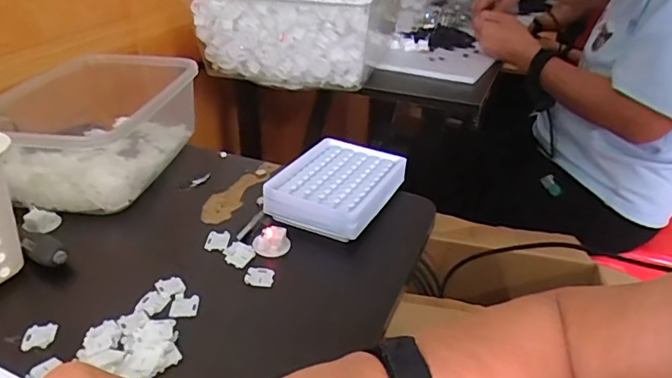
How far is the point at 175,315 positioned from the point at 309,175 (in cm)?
19.1

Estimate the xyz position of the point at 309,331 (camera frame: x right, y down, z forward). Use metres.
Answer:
(-0.021, 0.111, 0.402)

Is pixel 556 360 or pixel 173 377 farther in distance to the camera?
pixel 173 377

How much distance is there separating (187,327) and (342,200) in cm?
17.8

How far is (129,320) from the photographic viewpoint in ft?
1.254

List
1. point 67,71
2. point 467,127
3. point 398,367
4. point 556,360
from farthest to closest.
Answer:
point 467,127
point 67,71
point 556,360
point 398,367

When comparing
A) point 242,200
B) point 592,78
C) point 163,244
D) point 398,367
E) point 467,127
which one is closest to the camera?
point 398,367

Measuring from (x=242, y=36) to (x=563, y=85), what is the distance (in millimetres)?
517

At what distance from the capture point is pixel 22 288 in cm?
42.7

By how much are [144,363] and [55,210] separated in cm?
23.3

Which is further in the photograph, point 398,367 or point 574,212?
point 574,212

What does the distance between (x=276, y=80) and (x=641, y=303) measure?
24.31 inches

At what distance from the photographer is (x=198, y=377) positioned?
354mm

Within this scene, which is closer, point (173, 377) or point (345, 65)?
point (173, 377)

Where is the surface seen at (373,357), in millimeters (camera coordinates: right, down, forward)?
(20, 87, 268)

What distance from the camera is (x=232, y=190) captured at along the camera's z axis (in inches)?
21.40

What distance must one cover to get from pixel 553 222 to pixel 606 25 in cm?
37.4

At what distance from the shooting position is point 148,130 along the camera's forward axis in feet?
2.109

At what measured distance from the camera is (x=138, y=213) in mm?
516

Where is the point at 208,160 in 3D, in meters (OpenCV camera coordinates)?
(-0.147, -0.033, 0.595)

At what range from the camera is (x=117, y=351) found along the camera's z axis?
35.4 cm

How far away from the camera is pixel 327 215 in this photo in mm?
461

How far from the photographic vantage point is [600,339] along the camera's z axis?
0.287 m
